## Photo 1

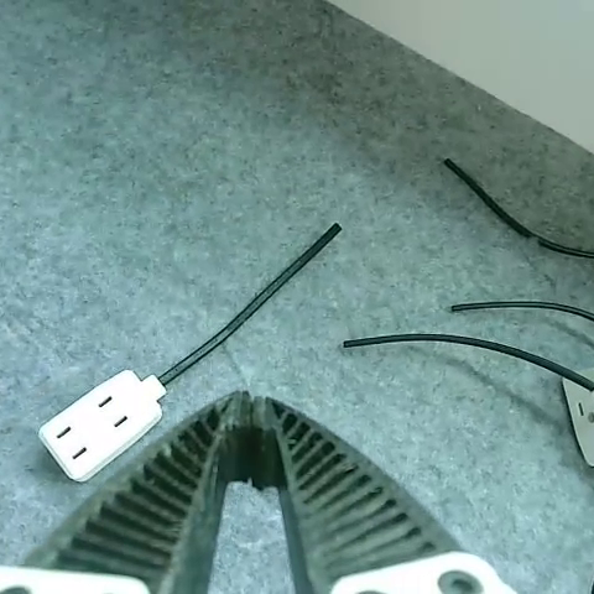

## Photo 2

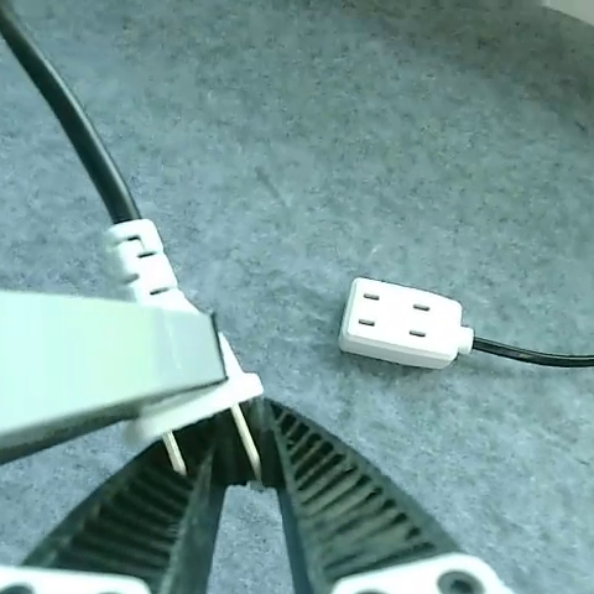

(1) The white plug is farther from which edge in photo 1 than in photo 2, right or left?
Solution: right
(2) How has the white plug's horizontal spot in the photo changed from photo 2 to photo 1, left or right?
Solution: left
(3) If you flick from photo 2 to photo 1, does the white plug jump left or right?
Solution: left
